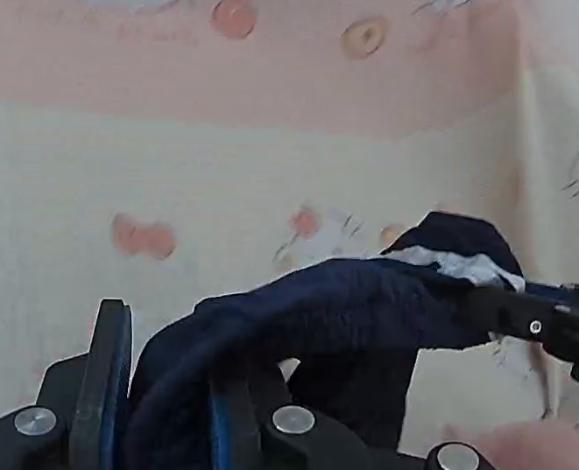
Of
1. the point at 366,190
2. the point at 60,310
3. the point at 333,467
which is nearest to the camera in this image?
the point at 333,467

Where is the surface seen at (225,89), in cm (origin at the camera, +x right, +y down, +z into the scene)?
(-7.1, -16.7, 60.2)

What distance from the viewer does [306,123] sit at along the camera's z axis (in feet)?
2.15

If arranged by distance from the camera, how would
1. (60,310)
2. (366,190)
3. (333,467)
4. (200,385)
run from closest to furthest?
(333,467) < (200,385) < (60,310) < (366,190)

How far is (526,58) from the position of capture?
0.74 meters

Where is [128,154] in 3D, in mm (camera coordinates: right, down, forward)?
(-144, -72, 462)

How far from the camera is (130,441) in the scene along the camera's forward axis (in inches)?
3.69

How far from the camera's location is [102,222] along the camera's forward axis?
40.7 cm

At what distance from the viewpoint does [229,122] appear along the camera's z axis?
0.57m

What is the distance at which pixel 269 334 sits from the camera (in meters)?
0.11

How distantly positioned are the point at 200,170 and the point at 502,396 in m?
0.44

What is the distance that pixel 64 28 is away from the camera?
1.638ft

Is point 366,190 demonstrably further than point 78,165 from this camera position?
Yes

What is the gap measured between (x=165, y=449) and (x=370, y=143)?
0.65 metres

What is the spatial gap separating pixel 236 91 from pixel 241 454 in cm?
57.1

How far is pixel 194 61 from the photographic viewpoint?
596 millimetres

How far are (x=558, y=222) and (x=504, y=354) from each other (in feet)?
0.75

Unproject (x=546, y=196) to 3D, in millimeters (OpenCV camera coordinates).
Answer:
(388, -46, 738)

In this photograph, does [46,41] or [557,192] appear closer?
[46,41]

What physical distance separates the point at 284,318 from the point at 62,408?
4.8 centimetres

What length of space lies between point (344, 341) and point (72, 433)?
0.210 ft

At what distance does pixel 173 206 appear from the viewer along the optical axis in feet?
1.51
